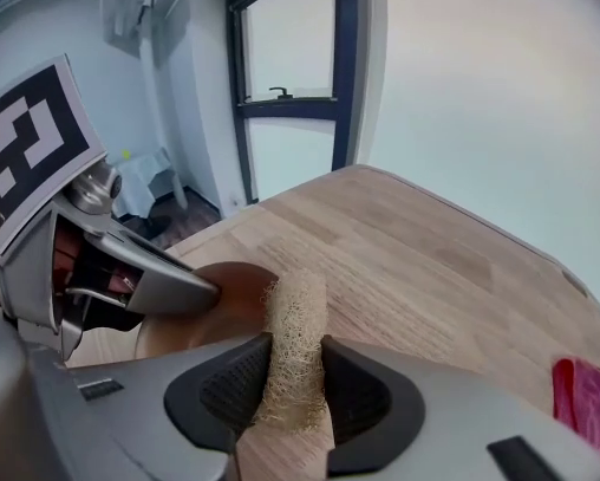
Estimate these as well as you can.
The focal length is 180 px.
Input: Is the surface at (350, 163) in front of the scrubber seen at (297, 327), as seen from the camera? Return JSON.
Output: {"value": false}
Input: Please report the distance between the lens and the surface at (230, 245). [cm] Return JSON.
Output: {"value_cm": 22.3}
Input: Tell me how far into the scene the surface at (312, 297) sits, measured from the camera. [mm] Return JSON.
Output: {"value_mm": 105}
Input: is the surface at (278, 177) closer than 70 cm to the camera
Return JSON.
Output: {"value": false}
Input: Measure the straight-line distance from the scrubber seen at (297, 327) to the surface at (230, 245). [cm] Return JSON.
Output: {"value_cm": 16.2}
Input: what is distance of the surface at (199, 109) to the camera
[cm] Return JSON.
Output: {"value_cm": 92.7}
